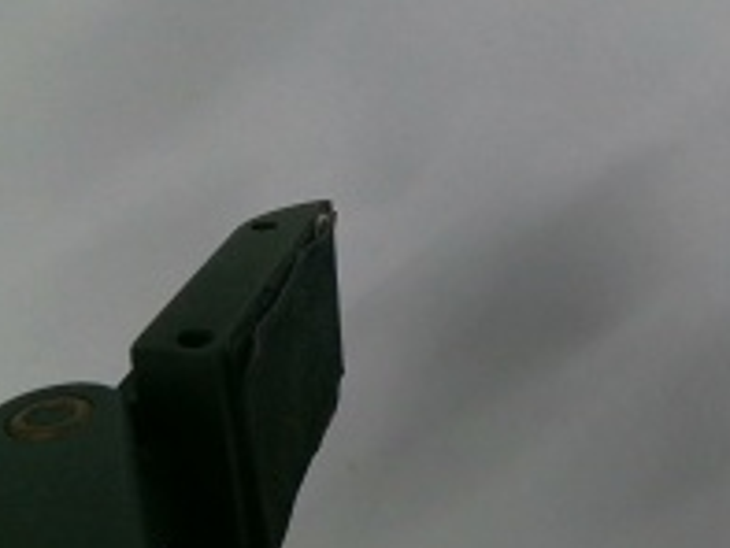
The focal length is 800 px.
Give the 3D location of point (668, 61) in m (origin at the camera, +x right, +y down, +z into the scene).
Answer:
(0.047, -0.034, 0.119)

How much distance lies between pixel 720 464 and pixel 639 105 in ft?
0.21

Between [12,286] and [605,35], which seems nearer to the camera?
[605,35]

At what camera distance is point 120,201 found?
5.40 inches

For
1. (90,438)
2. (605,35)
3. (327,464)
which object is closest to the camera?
(90,438)

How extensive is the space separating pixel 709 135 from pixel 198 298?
8.3 centimetres

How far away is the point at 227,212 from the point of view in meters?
0.14

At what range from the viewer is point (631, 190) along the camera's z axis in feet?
0.41

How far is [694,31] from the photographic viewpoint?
0.12 meters

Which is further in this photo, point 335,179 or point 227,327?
point 335,179

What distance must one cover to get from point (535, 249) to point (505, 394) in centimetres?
2.5

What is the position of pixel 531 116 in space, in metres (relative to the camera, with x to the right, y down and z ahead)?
(0.026, -0.025, 0.124)

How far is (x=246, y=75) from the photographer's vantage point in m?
0.13

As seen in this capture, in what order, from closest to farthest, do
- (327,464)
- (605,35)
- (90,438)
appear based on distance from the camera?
(90,438) → (605,35) → (327,464)

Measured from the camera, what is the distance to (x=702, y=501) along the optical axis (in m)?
0.13

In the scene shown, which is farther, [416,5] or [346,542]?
[346,542]

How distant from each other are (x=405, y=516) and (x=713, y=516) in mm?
54

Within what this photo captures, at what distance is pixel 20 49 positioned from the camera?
134 mm

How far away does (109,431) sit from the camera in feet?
0.24

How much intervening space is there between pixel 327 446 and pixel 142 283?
1.60 inches

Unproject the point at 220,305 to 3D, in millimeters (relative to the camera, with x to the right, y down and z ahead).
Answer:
(-14, 3, 82)

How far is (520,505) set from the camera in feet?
0.46

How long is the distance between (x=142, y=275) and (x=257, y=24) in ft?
0.15
